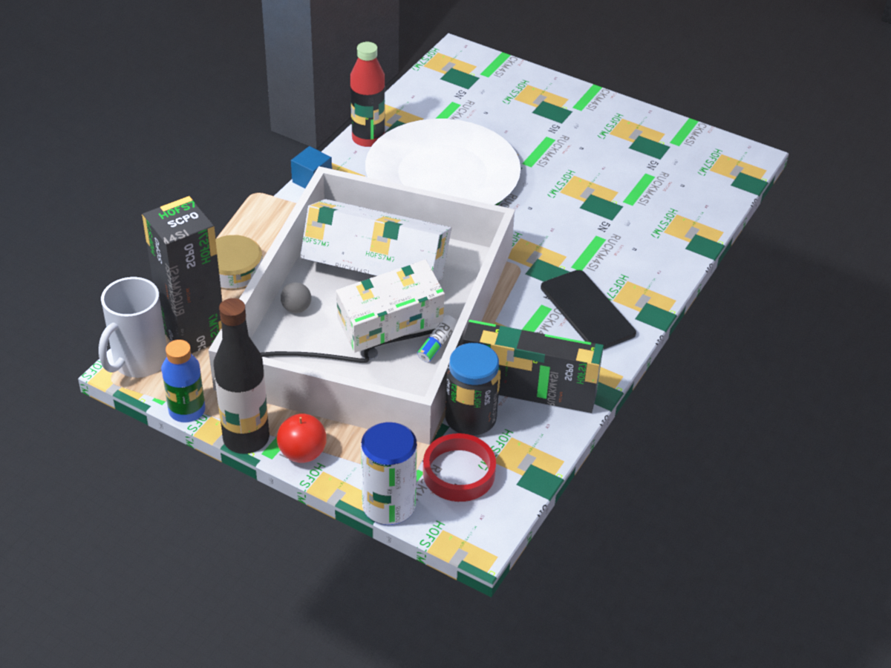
The real-world distance between the bottle seen at (240, 383) and the jar seen at (472, 389) is approximately 0.29 m.
The estimated depth of the ball seen at (295, 298) from the camera is 1.98 m.
Going straight from point (180, 218) to the ball seen at (295, 298) covers 0.22 m.
The direct distance between point (635, 397) and point (866, 585) works out to 0.60 m.
The camera is separated from point (624, 237) by 2.15 m.
Relative to the camera, point (180, 218) sits at a depth of 1.84 m.
The 3D distance between point (451, 386) and point (344, 419) comes to 0.15 m.
The vector from point (624, 237) to point (221, 395) has a length of 0.70 m.
